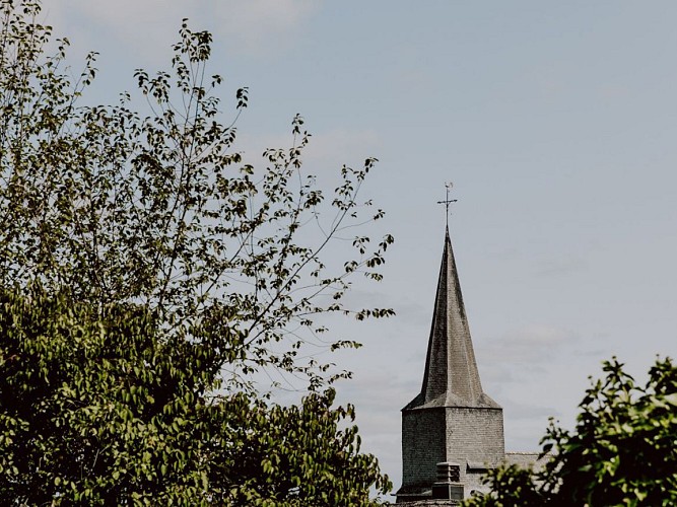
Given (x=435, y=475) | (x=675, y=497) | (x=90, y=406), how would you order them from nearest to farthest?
1. (x=675, y=497)
2. (x=90, y=406)
3. (x=435, y=475)

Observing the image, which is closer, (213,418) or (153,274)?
(213,418)

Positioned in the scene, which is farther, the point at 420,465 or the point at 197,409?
the point at 420,465

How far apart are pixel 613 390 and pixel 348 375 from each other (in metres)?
14.5

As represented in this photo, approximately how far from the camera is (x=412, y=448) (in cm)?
7871

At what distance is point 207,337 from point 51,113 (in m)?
8.60

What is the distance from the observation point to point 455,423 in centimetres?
7756

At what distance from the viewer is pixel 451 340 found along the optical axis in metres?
79.2

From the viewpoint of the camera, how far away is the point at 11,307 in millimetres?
16352

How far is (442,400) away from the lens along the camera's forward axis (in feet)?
257

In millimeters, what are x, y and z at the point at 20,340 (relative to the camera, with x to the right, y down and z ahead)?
(-5286, 1444, 15864)

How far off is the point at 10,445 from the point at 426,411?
213 ft

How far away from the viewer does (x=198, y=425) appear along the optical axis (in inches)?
639

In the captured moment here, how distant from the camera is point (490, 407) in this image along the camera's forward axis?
78.9 meters

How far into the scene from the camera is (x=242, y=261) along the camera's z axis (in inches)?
874

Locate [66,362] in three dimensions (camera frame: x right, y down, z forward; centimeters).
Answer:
(-450, 181, 1580)

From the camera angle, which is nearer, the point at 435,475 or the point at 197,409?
the point at 197,409

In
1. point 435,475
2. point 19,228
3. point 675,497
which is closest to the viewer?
point 675,497

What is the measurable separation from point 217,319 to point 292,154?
16.0 ft

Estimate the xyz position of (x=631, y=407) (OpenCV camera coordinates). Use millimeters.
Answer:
(2219, 1163, 7271)

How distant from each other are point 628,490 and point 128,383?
1100 cm

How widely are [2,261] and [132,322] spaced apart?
6.14 metres

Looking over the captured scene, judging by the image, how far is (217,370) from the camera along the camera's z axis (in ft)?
57.8
